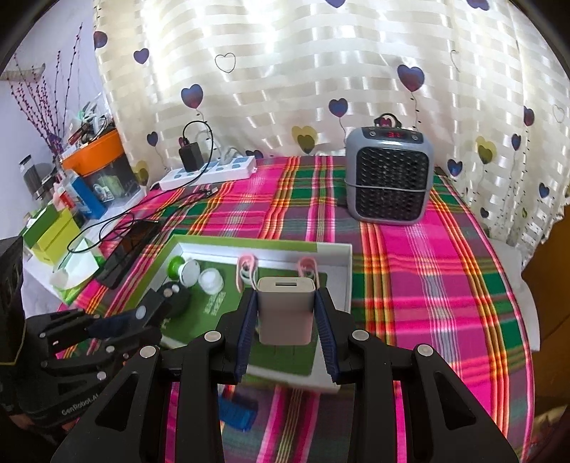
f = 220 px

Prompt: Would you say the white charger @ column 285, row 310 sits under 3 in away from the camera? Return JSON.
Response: {"result": false}

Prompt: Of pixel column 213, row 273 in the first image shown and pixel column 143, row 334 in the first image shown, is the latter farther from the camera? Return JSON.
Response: {"result": false}

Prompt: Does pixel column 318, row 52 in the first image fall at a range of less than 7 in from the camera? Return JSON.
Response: {"result": false}

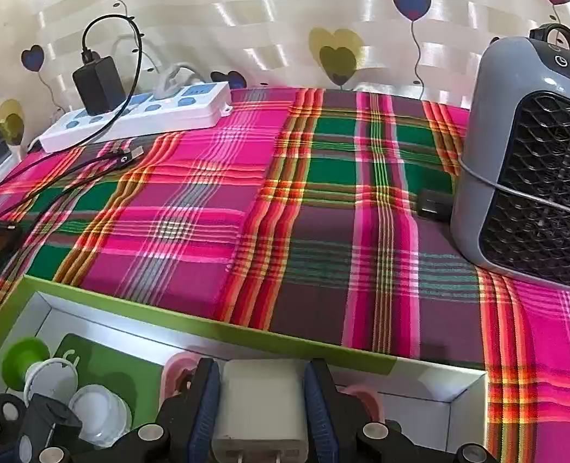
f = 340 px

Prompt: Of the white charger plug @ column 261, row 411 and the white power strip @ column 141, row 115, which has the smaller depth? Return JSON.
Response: {"result": "white charger plug"}

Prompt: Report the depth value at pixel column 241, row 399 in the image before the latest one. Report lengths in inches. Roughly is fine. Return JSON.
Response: {"result_in": 6}

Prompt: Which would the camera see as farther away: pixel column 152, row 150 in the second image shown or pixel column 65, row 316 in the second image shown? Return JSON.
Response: {"result": "pixel column 152, row 150 in the second image shown"}

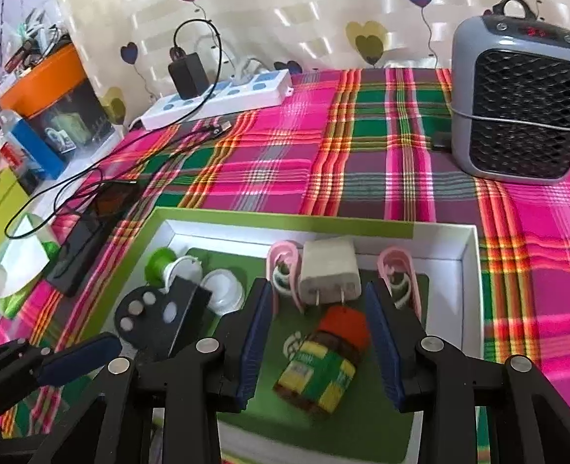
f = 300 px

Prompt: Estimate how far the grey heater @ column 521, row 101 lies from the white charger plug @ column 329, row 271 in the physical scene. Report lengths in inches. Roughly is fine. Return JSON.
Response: {"result_in": 7}

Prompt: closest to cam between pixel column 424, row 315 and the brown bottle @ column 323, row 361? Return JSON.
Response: {"result": "brown bottle @ column 323, row 361"}

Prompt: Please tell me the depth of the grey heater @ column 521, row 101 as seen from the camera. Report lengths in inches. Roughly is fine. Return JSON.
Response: {"result_in": 6}

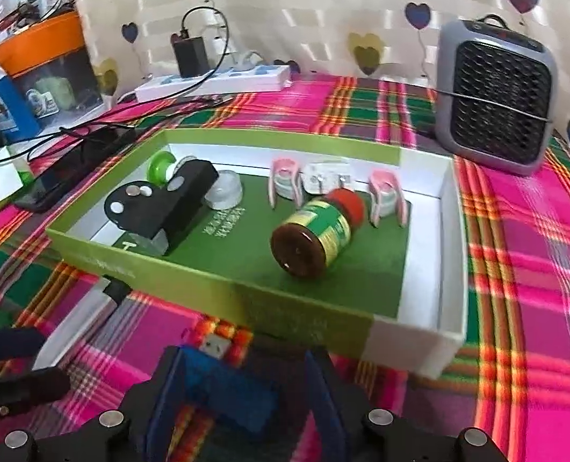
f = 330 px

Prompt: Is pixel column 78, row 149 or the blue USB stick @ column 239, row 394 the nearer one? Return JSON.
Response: {"result": "blue USB stick @ column 239, row 394"}

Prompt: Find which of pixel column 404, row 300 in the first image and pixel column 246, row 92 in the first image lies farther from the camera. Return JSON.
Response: {"result": "pixel column 246, row 92 in the first image"}

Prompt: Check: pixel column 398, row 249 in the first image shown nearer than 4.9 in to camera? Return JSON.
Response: {"result": false}

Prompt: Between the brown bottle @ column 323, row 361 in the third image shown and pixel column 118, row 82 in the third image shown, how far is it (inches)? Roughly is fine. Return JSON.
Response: {"result_in": 22}

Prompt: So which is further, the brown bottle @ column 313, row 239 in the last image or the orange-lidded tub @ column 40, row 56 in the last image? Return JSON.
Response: {"result": "orange-lidded tub"}

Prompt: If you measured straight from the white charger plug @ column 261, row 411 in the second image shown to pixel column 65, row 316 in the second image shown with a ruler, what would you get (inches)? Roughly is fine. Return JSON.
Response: {"result_in": 6}

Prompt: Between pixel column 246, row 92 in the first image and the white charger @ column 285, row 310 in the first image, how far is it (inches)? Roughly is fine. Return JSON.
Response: {"result_in": 19}

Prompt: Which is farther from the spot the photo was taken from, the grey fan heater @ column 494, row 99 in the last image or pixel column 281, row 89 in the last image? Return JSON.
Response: {"result": "pixel column 281, row 89 in the last image"}

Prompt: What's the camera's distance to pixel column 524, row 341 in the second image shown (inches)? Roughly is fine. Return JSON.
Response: {"result_in": 5}

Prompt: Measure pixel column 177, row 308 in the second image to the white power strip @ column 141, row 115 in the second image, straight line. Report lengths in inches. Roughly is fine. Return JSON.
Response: {"result_in": 10}

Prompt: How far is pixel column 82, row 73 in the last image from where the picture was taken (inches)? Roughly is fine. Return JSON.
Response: {"result_in": 19}

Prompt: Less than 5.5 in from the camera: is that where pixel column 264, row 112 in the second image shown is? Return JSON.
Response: {"result": false}

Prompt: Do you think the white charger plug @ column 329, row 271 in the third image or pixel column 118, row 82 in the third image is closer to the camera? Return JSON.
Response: {"result": "white charger plug @ column 329, row 271 in the third image"}

